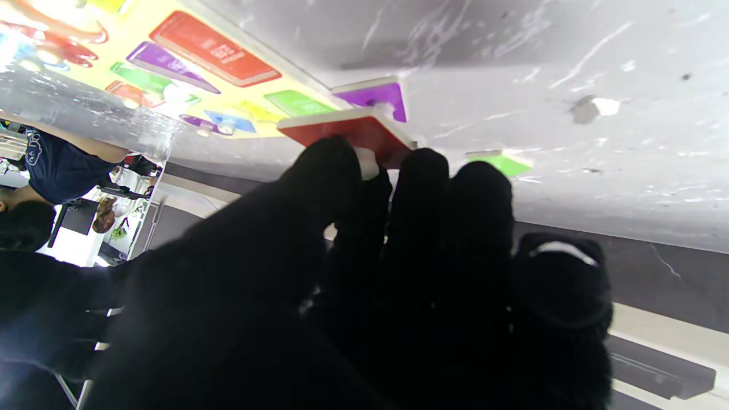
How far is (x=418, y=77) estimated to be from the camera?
0.134 metres

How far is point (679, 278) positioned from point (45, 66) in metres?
0.638

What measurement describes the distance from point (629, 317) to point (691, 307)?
0.058 meters

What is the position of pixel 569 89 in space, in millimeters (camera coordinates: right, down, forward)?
(77, -42, 117)

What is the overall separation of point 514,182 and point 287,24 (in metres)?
0.205

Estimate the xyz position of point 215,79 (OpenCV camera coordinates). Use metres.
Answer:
(-0.089, -0.071, 0.181)

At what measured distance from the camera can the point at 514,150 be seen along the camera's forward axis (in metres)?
0.187

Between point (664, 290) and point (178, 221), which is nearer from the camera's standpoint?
point (664, 290)

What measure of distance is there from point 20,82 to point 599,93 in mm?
503

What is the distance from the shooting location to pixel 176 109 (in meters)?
0.270

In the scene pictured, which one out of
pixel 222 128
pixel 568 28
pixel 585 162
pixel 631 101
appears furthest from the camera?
pixel 222 128

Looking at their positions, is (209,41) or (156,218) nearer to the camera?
(209,41)

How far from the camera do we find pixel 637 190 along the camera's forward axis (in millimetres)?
203

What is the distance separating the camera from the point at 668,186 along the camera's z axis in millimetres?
184

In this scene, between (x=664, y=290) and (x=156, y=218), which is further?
(x=156, y=218)

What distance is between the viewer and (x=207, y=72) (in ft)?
0.573

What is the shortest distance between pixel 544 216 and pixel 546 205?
0.184ft

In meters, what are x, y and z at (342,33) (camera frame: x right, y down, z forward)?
(-0.009, -0.063, 0.117)

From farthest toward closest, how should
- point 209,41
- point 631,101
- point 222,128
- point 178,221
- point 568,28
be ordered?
1. point 178,221
2. point 222,128
3. point 209,41
4. point 631,101
5. point 568,28

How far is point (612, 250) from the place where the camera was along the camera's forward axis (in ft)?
1.250

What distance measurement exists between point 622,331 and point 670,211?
0.718 ft

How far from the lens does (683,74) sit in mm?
95

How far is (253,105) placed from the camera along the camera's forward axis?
0.690ft
